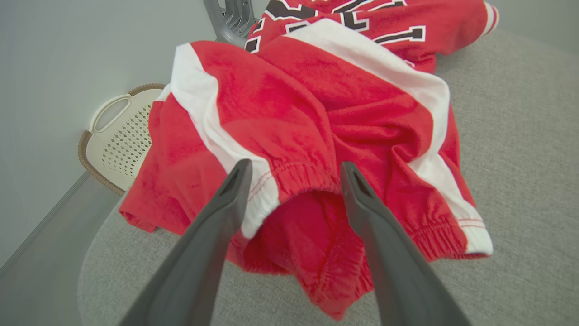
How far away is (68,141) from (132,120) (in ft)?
0.436

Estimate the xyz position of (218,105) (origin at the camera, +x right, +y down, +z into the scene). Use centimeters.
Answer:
(-4.1, -3.0, 12.9)

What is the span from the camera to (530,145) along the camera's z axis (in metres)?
0.161

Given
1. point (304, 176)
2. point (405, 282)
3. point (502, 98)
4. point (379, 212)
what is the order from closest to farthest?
point (405, 282), point (379, 212), point (304, 176), point (502, 98)

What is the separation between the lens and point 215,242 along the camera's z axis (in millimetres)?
69

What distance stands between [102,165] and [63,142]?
0.091 meters

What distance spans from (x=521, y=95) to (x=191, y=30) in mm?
662

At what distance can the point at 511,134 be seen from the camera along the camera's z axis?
16.6 cm

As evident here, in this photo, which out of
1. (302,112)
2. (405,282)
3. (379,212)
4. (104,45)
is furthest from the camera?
(104,45)

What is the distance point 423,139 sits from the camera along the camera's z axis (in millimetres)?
125

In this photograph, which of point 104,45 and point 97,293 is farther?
point 104,45

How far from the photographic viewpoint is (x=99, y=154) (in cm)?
48.0

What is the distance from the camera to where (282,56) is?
15.0cm

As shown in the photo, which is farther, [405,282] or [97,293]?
[97,293]

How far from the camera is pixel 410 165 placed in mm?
131

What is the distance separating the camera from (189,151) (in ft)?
0.427

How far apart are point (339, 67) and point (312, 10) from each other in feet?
0.196

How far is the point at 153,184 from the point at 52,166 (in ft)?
1.512

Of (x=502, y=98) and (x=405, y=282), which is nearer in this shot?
(x=405, y=282)

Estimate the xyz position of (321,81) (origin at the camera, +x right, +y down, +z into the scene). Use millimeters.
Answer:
(21, -49, 144)

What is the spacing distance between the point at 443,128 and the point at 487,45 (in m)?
0.170

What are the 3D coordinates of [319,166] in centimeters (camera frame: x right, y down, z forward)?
(1.5, 0.5, 11.1)

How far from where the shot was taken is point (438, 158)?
0.136m
